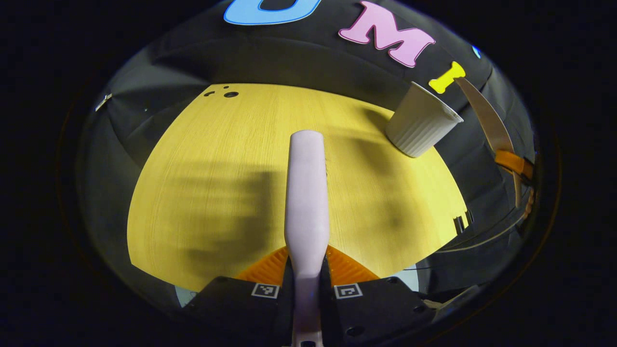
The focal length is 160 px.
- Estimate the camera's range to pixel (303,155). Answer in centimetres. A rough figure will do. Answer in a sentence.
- Seen from the camera, pixel (303,155) lies at a depth of 13 cm.
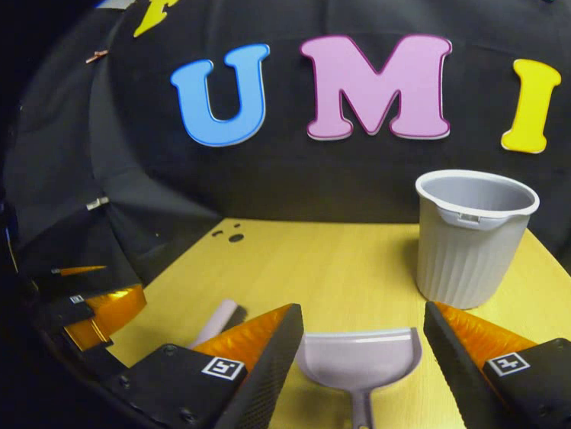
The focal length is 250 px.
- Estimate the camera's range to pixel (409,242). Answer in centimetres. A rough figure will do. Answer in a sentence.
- Seen from the camera, pixel (409,242) lies at a depth of 45 cm.
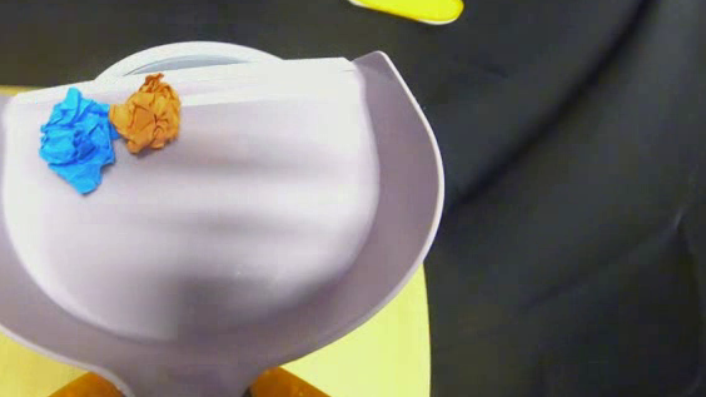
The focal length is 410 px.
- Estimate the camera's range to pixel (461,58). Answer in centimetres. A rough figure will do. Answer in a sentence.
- Seen from the camera, pixel (461,58) lies at a depth of 55 cm.
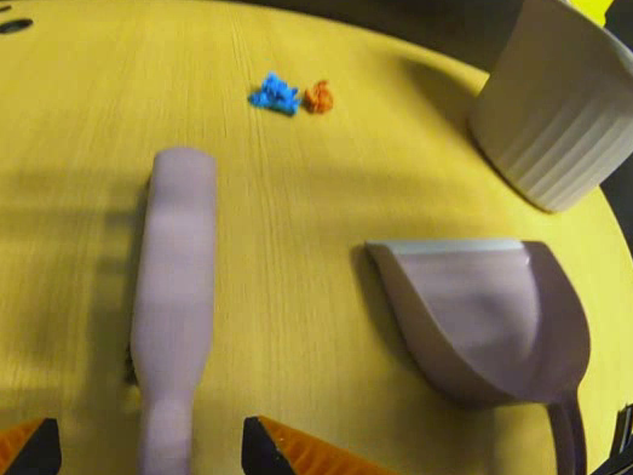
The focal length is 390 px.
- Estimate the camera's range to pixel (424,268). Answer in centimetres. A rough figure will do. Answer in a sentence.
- Seen from the camera, pixel (424,268) lies at a depth of 29 cm.
